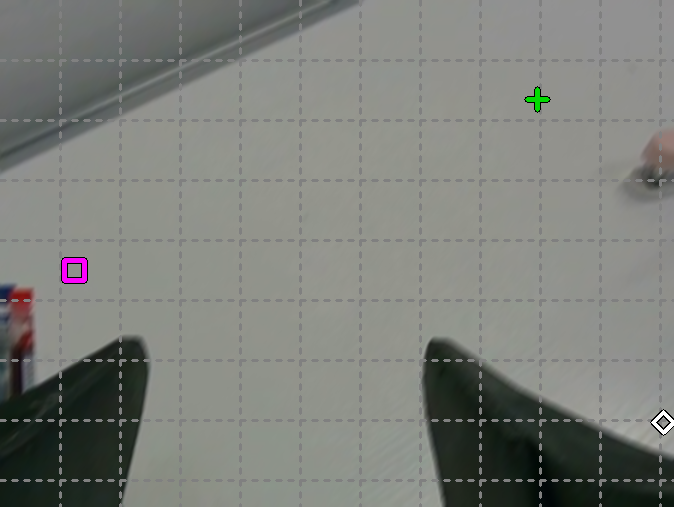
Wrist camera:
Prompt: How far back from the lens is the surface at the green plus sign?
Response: 19.5 inches

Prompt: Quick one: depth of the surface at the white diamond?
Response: 13.3 inches

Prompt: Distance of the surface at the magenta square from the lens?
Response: 16.2 inches

